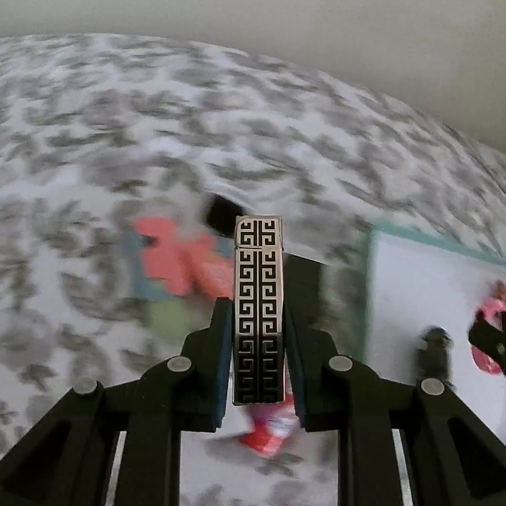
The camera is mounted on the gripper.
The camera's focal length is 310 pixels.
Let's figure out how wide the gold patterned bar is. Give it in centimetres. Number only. 1.8
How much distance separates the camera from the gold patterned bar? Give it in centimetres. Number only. 12.8
